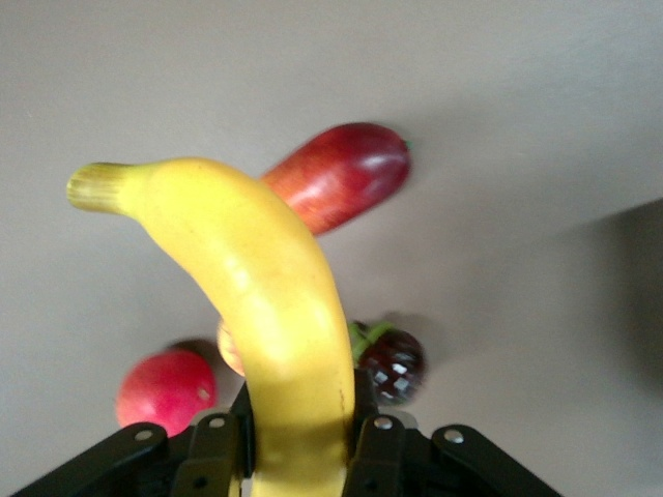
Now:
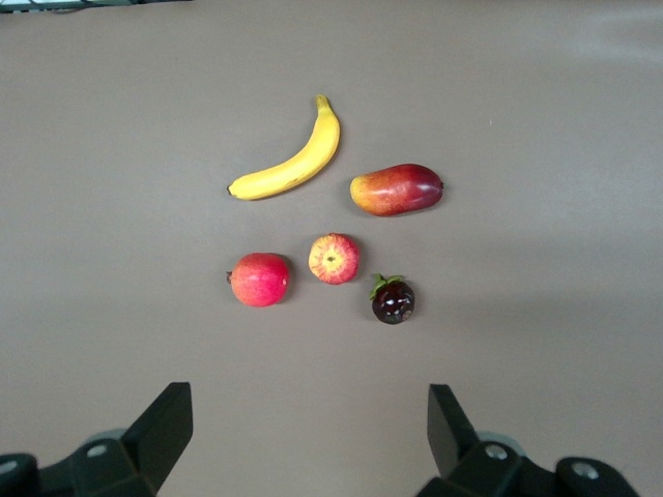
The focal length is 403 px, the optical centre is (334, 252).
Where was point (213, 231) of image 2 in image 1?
[84, 334]
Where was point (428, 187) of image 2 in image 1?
[381, 160]
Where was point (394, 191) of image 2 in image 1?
[318, 189]
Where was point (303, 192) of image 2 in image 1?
hidden
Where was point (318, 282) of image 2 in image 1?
hidden
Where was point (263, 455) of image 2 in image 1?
out of view
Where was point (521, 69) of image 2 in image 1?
out of view
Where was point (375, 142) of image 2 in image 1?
[267, 107]
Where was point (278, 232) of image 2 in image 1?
[175, 306]
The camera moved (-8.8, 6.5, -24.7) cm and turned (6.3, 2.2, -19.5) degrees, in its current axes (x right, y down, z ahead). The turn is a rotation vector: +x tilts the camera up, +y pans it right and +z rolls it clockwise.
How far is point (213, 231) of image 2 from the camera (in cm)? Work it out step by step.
Same point in image 1: (84, 334)
Lens distortion: small
With the camera's turn undone = (84, 334) rotated by (-6.3, -2.2, 19.5) degrees = (36, 287)
Disparity in x = 36 - 213 = -177 px
Pixels from centre = 36 - 334 = -298 px
Depth = (focal length * move right - pixels from centre * move ahead) / disparity = (403 * (-8.8) - (-298) * (-24.7)) / (-177) = (-3546.4 - 7360.6) / (-177) = -10907 / (-177) = 61.6 cm
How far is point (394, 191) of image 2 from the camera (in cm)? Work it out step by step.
Same point in image 1: (318, 189)
Lens distortion: small
With the camera's turn undone = (318, 189) rotated by (-6.3, -2.2, 19.5) degrees = (317, 229)
Disparity in x = 317 - 394 = -77 px
Pixels from centre = 317 - 334 = -17 px
Depth = (focal length * move right - pixels from centre * move ahead) / disparity = (403 * (-8.8) - (-17) * (-24.7)) / (-77) = (-3546.4 - 419.9) / (-77) = -3966.3 / (-77) = 51.5 cm
